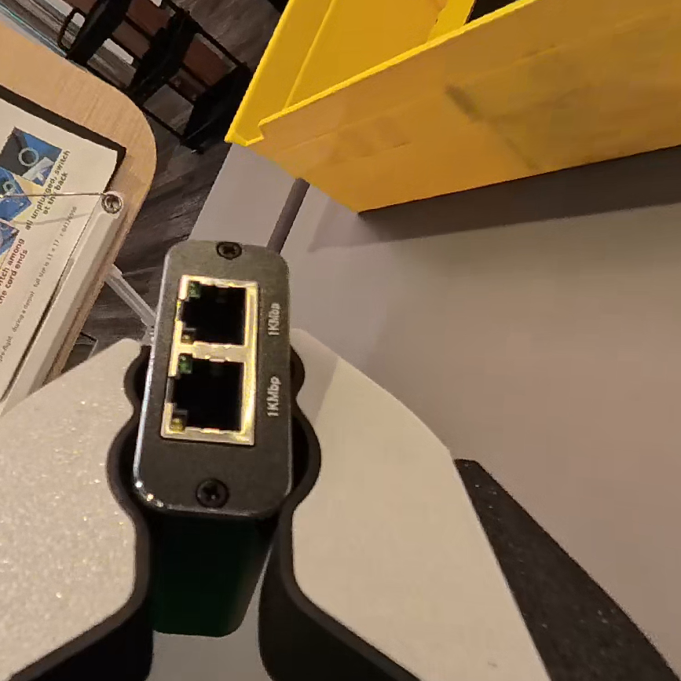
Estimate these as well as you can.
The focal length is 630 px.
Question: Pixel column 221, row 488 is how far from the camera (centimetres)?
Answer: 8.5 centimetres.

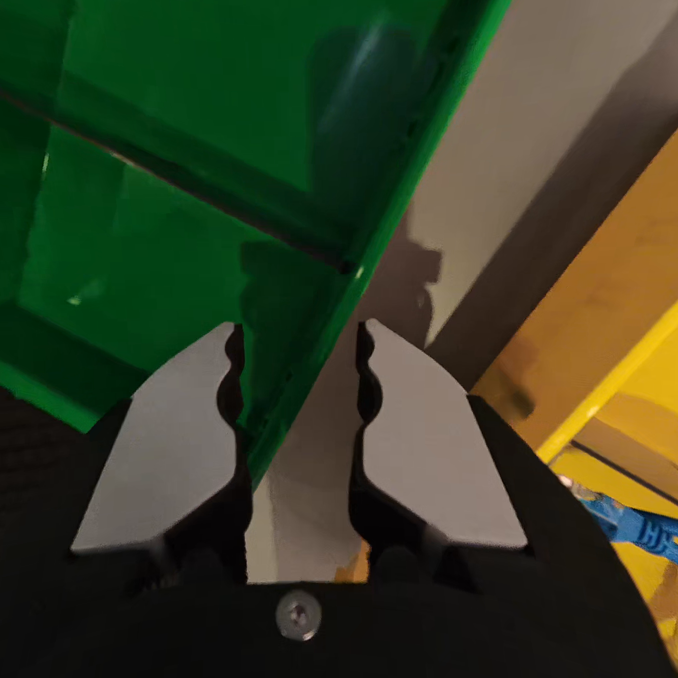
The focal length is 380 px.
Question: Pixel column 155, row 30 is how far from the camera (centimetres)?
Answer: 18.8 centimetres.

